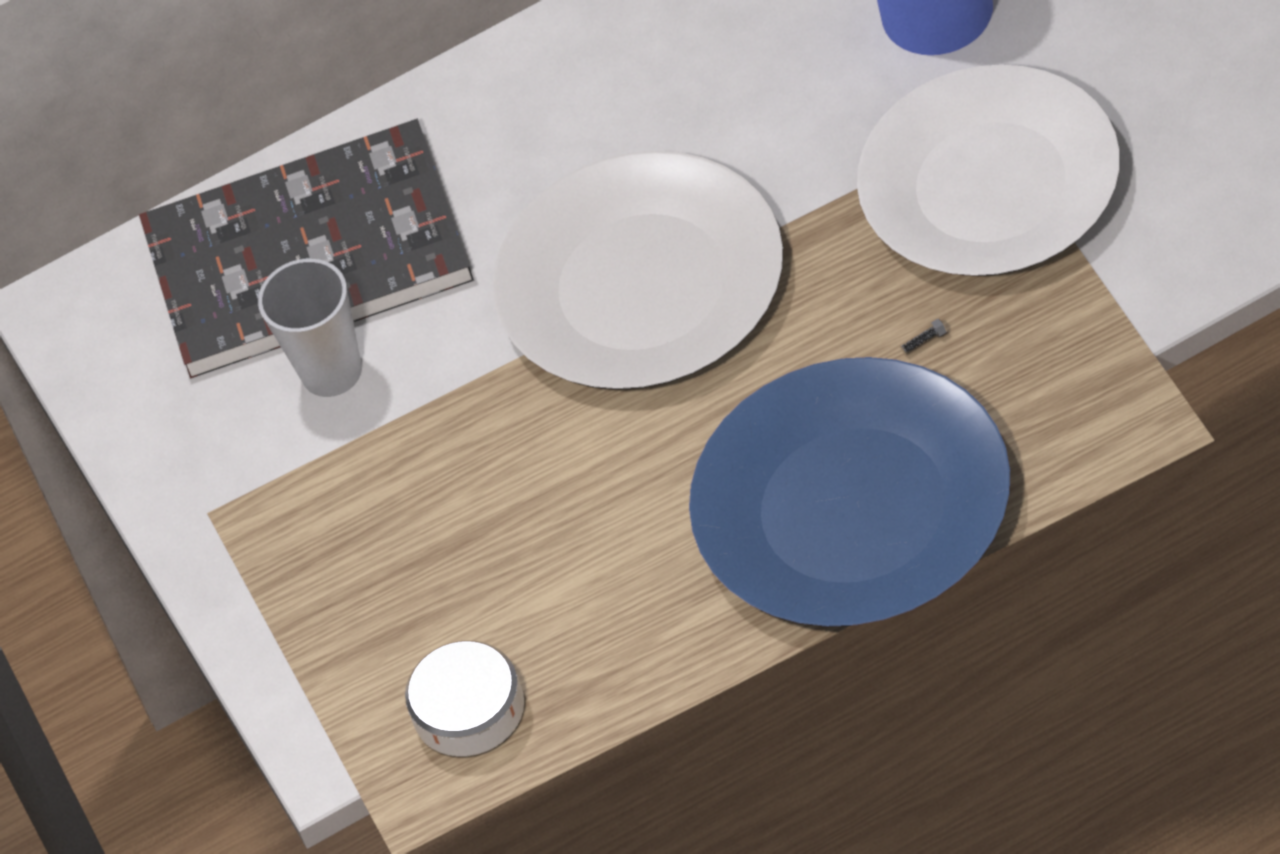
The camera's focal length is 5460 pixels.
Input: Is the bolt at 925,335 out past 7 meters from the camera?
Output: No
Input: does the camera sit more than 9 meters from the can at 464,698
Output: No
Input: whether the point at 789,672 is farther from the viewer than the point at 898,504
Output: Yes
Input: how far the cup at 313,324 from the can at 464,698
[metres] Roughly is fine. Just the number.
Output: 0.4
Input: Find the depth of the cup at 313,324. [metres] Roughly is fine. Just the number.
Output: 4.3
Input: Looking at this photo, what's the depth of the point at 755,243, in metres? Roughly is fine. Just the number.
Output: 4.3
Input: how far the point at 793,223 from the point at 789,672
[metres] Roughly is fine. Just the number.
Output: 0.8
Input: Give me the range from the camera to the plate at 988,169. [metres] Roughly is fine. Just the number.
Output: 4.3
